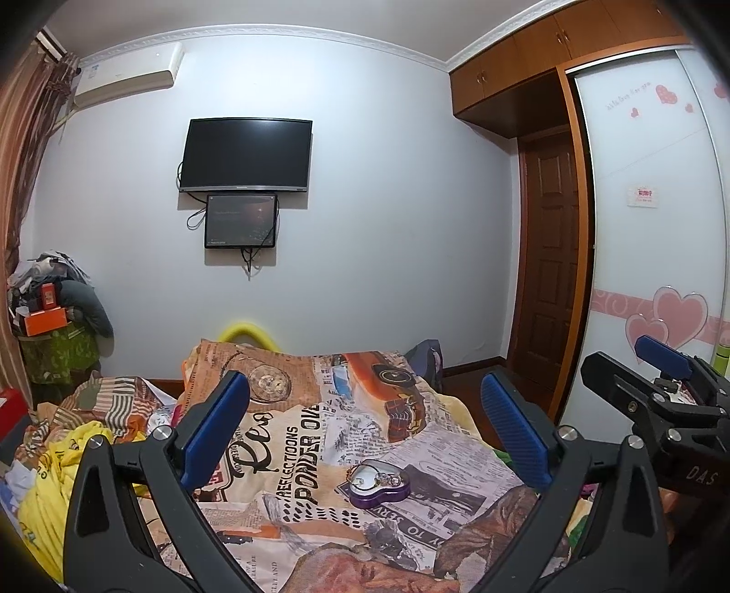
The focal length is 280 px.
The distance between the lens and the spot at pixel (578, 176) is 0.95 meters.
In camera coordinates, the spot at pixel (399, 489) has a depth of 0.36 meters.
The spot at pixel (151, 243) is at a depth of 1.23 meters.
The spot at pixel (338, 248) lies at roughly 1.64 meters from the camera.
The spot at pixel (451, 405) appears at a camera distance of 0.74 meters.
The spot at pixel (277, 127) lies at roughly 1.33 meters from the camera.
